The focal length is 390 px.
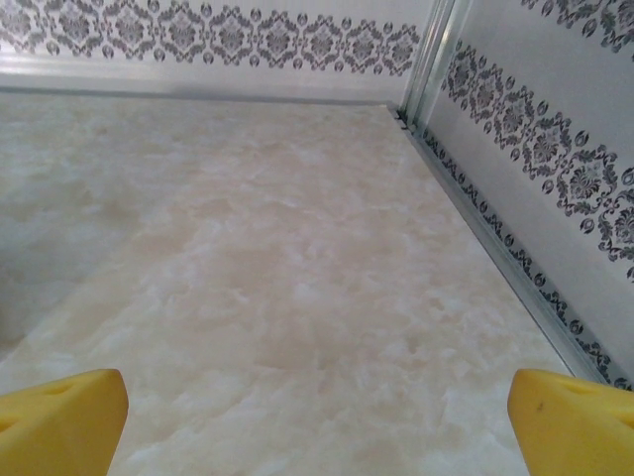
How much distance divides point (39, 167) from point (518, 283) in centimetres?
48.0

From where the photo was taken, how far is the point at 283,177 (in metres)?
0.415

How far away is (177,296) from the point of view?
28.9cm

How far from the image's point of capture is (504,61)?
1.462 feet

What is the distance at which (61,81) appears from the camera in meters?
0.482

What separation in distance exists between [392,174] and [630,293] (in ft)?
0.816

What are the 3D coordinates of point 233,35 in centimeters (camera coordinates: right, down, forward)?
(-10.7, -26.3, 49.2)

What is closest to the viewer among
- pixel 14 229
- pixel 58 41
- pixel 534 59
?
pixel 14 229

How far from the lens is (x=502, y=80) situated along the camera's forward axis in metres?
0.450

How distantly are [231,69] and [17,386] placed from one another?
1.427 feet

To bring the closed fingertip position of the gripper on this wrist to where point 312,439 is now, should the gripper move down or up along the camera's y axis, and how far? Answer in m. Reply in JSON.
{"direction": "down", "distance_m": 0.083}

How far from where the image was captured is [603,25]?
0.333m

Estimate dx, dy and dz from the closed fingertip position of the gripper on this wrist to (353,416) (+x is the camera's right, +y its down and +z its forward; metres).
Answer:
(0.022, 0.075, 0.152)

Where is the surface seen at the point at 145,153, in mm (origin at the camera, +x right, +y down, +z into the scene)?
(-182, -94, 409)

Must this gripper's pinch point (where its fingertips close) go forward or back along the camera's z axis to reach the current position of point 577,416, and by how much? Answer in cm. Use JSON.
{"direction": "back", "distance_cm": 2.2}

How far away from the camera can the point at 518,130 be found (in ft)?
1.413

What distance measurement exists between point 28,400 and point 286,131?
444mm

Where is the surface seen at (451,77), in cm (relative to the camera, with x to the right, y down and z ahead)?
(18.9, -23.2, 54.6)

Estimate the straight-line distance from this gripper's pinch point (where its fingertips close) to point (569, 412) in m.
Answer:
0.052

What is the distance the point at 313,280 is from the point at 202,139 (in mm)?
232

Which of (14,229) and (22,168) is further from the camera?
(22,168)

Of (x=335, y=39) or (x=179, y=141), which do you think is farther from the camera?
(x=335, y=39)

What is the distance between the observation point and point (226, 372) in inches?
10.00

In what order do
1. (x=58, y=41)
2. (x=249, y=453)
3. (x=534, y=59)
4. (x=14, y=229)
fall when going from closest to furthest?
(x=249, y=453) < (x=14, y=229) < (x=534, y=59) < (x=58, y=41)

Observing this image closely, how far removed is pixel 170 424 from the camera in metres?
0.226

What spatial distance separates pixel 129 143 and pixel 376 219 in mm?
276
